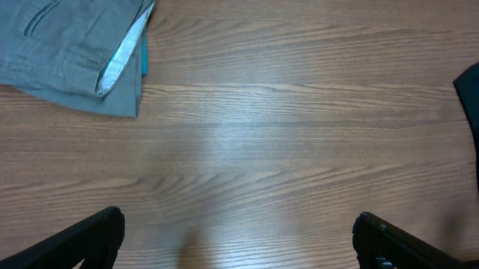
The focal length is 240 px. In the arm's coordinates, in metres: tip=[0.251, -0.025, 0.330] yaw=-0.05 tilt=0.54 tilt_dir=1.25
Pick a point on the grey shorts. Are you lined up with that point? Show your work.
Grey shorts: at (70, 49)
Spot straight below the gripper: (208, 166)
Gap right in the image: about -0.194 m
Gap up in the image: about 0.164 m
Image right, in the arm's axes = (cos(yaw), sin(yaw)) = (cos(-0.05), sin(-0.05)) = (0.999, -0.050)
Image up, in the arm's axes = (-sin(yaw), cos(yaw)) = (0.050, 0.999)
Move = gap right * image right + gap up * image up = -0.194 * (0.999, -0.050) + 0.164 * (0.050, 0.999) = (-0.186, 0.174) m
Target = tip + move = (0.251, -0.025) + (-0.186, 0.174) = (0.065, 0.149) m
Distance to move = sqrt((-0.186)^2 + 0.174^2) = 0.255 m
Lined up (within 0.02 m)? 0.255 >= 0.02, so no
